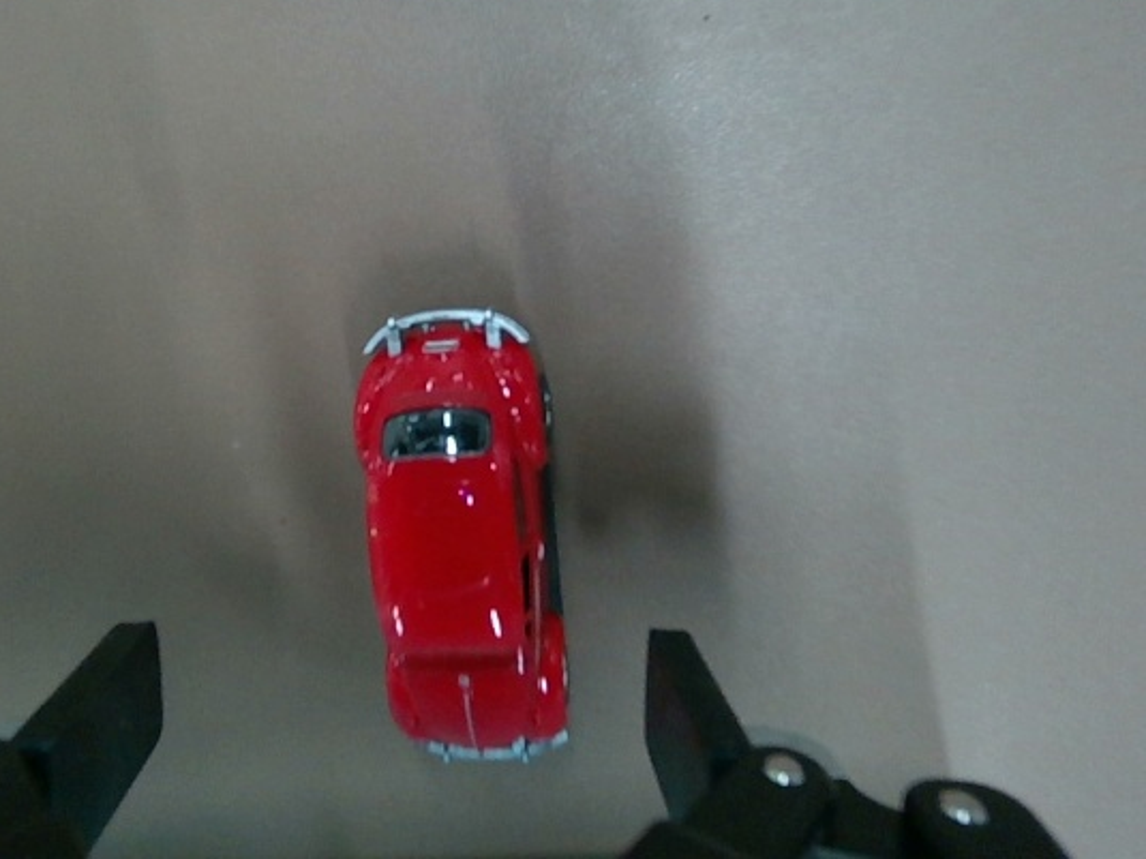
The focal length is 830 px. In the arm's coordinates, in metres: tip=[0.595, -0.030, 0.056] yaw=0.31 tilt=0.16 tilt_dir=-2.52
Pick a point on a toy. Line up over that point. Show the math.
Toy: pixel (461, 549)
Spot straight below the gripper: (431, 599)
Error right in the picture ≈ 0.007 m
Error up in the picture ≈ 0.011 m
Picture right, in the arm's axes = (cos(yaw), sin(yaw)) = (cos(0.31), sin(0.31)) = (0.952, 0.305)
Picture up, in the arm's axes = (-sin(yaw), cos(yaw)) = (-0.305, 0.952)
Move = error right × picture right + error up × picture up = 0.007 × (0.952, 0.305) + 0.011 × (-0.305, 0.952) = (0.003, 0.013) m
Goal = tip + move = (0.595, -0.030) + (0.003, 0.013) = (0.598, -0.017) m
Length of the move = √(0.003² + 0.013²) = 0.013 m
Lined up before moving (within 0.02 m)? 0.013 < 0.02, so yes
